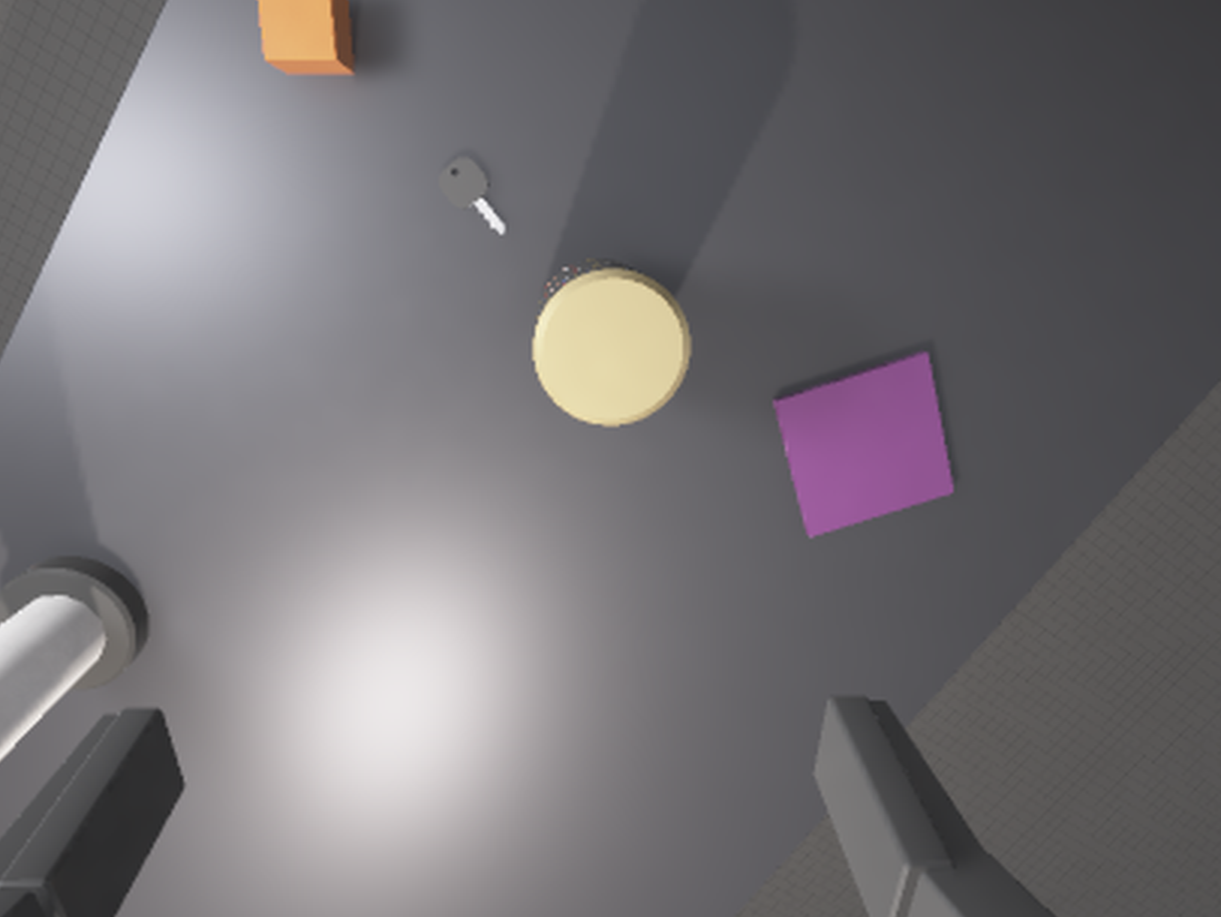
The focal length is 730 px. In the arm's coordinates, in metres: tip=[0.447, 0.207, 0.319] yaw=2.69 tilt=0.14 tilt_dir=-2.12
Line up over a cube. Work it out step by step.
Cube: pixel (305, 25)
Spot straight below the gripper: (532, 362)
Gap right in the image ≈ -0.109 m
Gap up in the image ≈ 0.177 m
Image right, in the arm's axes = (cos(yaw), sin(yaw)) = (cos(2.69), sin(2.69)) = (-0.900, 0.436)
Image up, in the arm's axes = (-sin(yaw), cos(yaw)) = (-0.436, -0.900)
Move = gap right × image right + gap up × image up = -0.109 × (-0.900, 0.436) + 0.177 × (-0.436, -0.900) = (0.021, -0.207) m
New position = tip + move = (0.447, 0.207) + (0.021, -0.207) = (0.468, 0.000) m
Distance to move = √(0.021² + (-0.207)²) = 0.208 m
Lined up before the move (within 0.02 m)? 0.208 ≥ 0.02, so no
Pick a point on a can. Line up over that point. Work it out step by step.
Can: pixel (608, 341)
Spot straight below the gripper: (532, 362)
Gap right in the image ≈ 0.037 m
Gap up in the image ≈ 0.030 m
Image right, in the arm's axes = (cos(yaw), sin(yaw)) = (cos(2.69), sin(2.69)) = (-0.900, 0.436)
Image up, in the arm's axes = (-sin(yaw), cos(yaw)) = (-0.436, -0.900)
Move = gap right × image right + gap up × image up = 0.037 × (-0.900, 0.436) + 0.030 × (-0.436, -0.900) = (-0.046, -0.011) m
New position = tip + move = (0.447, 0.207) + (-0.046, -0.011) = (0.401, 0.196) m
Distance to move = √((-0.046)² + (-0.011)²) = 0.047 m
Lined up before the move (within 0.02 m)? 0.047 ≥ 0.02, so no
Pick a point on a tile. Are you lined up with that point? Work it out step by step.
Tile: pixel (864, 443)
Spot straight below the gripper: (532, 362)
Gap right in the image ≈ 0.210 m
Gap up in the image ≈ -0.054 m
Image right, in the arm's axes = (cos(yaw), sin(yaw)) = (cos(2.69), sin(2.69)) = (-0.900, 0.436)
Image up, in the arm's axes = (-sin(yaw), cos(yaw)) = (-0.436, -0.900)
Move = gap right × image right + gap up × image up = 0.210 × (-0.900, 0.436) + (-0.054) × (-0.436, -0.900) = (-0.165, 0.140) m
New position = tip + move = (0.447, 0.207) + (-0.165, 0.140) = (0.282, 0.347) m
Distance to move = √((-0.165)² + 0.140²) = 0.216 m
Lined up (within 0.02 m)? 0.216 ≥ 0.02, so no
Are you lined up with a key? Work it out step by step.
Key: pixel (467, 187)
Spot straight below the gripper: (532, 362)
Gap right in the image ≈ -0.036 m
Gap up in the image ≈ 0.102 m
Image right, in the arm's axes = (cos(yaw), sin(yaw)) = (cos(2.69), sin(2.69)) = (-0.900, 0.436)
Image up, in the arm's axes = (-sin(yaw), cos(yaw)) = (-0.436, -0.900)
Move = gap right × image right + gap up × image up = -0.036 × (-0.900, 0.436) + 0.102 × (-0.436, -0.900) = (-0.012, -0.107) m
New position = tip + move = (0.447, 0.207) + (-0.012, -0.107) = (0.435, 0.100) m
Distance to move = √((-0.012)² + (-0.107)²) = 0.108 m
Lined up (within 0.02 m)? 0.108 ≥ 0.02, so no
